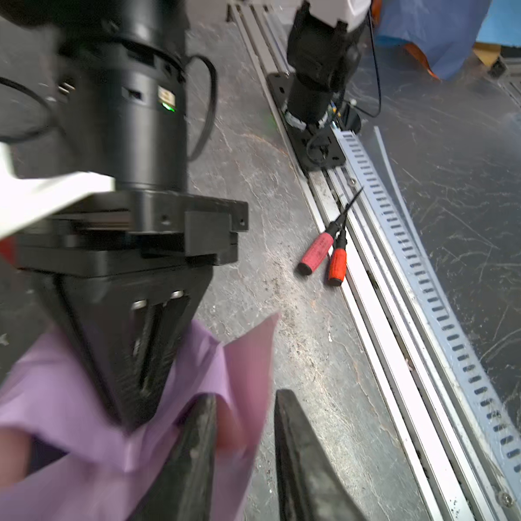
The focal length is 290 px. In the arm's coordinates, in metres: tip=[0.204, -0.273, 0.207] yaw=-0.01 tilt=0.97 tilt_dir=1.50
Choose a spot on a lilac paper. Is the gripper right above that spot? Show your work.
Lilac paper: at (34, 400)
Going straight down, the gripper lands at: (224, 419)
Error right in the picture ~ -0.076 m
Error up in the picture ~ 0.005 m
Picture right, in the arm's axes = (cos(yaw), sin(yaw)) = (cos(-0.01), sin(-0.01)) = (1.000, -0.010)
Picture up, in the arm's axes = (-sin(yaw), cos(yaw)) = (0.010, 1.000)
Move = error right * picture right + error up * picture up = -0.076 * (1.000, -0.010) + 0.005 * (0.010, 1.000) = (-0.076, 0.006) m
New position = tip + move = (0.204, -0.273) + (-0.076, 0.006) = (0.128, -0.267) m
Length of the move = sqrt((-0.076)**2 + 0.006**2) = 0.076 m
Lined up (within 0.02 m)? 0.076 >= 0.02, so no
